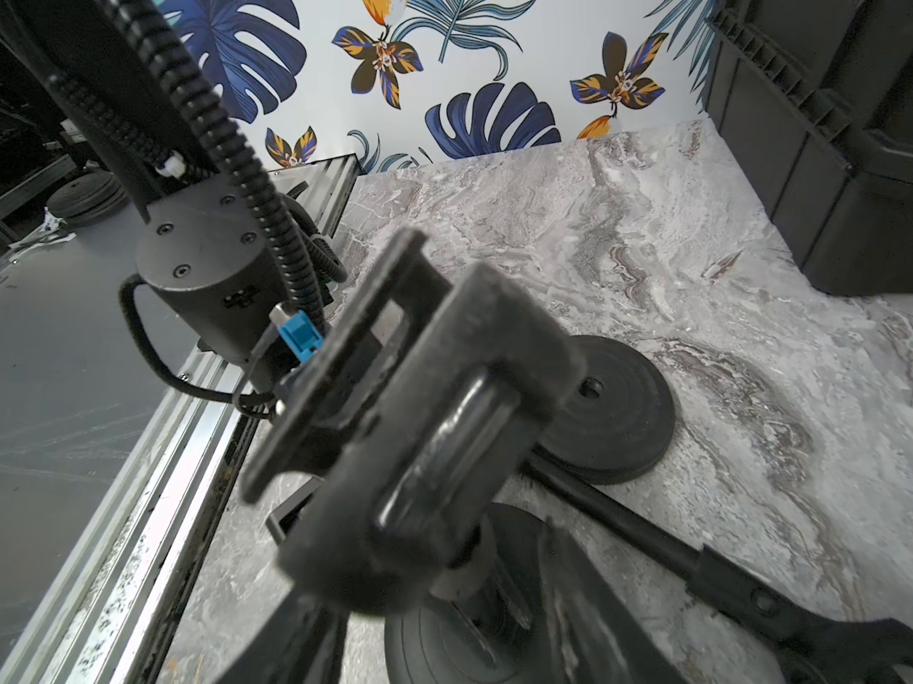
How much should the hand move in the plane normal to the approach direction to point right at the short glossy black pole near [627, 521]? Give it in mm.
right: 99; down: 97
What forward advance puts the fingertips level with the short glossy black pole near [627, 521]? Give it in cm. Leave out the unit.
8.8
